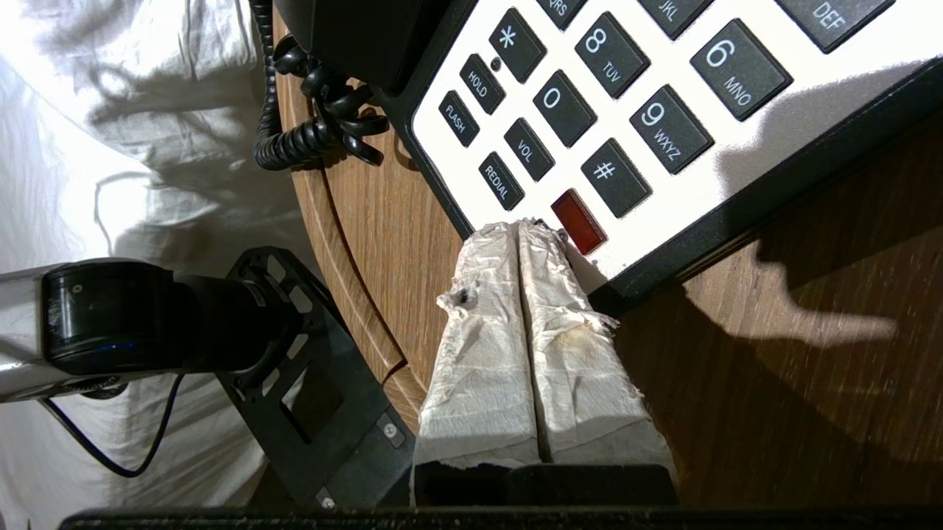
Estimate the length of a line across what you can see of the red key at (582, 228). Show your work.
True size ≈ 1.6 cm
Edge pixels: (560, 196), (596, 248)
Size in the image = √((596 - 560)² + (248 - 196)²) = 63 px
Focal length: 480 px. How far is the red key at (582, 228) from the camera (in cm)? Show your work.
Depth = focal length · true size / size in the image = 480 · 1.6 / 63 = 12.2 cm
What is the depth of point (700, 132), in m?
0.093
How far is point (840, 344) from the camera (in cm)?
11.6
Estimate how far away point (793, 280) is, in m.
0.121
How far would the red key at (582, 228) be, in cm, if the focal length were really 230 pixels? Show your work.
Depth = focal length · true size / size in the image = 230 · 1.6 / 63 = 5.8 cm
